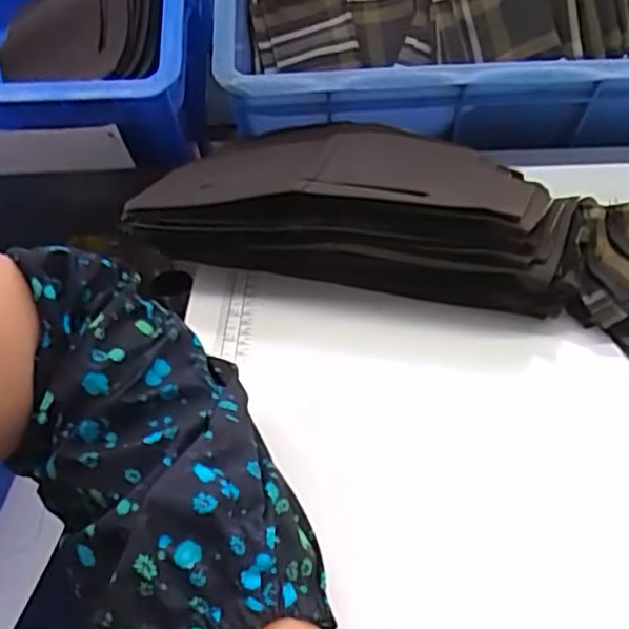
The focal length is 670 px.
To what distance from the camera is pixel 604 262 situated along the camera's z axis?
450 millimetres

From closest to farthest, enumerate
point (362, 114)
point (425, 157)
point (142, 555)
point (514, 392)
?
point (142, 555) < point (514, 392) < point (425, 157) < point (362, 114)

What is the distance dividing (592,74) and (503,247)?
0.247 metres

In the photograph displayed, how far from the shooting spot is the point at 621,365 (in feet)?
1.347

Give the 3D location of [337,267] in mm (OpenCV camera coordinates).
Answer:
(16, -30, 455)

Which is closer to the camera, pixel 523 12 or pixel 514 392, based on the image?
pixel 514 392

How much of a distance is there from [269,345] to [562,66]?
35.3 cm

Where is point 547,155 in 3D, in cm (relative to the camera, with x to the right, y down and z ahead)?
(21.5, -14.4, 62.6)

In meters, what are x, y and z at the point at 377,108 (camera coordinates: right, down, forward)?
(0.055, -0.173, 0.595)

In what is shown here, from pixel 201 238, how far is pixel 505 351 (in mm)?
213

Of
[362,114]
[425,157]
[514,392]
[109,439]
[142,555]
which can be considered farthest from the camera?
[362,114]

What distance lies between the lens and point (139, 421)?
294mm

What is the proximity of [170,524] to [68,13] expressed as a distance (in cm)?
72.2

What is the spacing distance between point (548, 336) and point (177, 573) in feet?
0.965

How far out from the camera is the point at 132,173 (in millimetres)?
619

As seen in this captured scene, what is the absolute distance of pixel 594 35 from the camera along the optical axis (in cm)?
62.9

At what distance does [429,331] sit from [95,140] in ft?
1.072

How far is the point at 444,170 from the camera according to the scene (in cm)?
53.1

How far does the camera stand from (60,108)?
0.562m

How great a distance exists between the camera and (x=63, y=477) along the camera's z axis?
0.293 metres

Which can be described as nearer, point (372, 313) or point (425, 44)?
point (372, 313)

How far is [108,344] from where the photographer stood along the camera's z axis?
31.2cm
